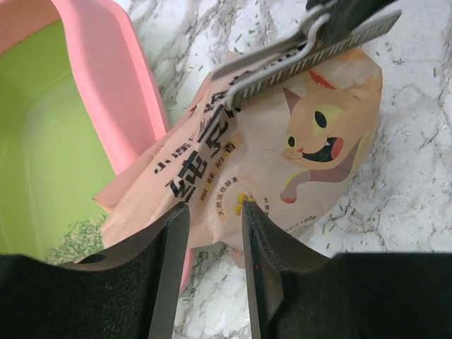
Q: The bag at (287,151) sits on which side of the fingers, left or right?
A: right
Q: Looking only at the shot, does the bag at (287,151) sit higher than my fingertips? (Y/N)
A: Y
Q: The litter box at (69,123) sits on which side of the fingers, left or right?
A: left
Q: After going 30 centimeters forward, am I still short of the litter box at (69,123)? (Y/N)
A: N
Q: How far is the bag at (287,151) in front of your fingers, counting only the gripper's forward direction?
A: about 5.2 centimeters
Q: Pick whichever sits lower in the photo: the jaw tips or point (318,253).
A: point (318,253)
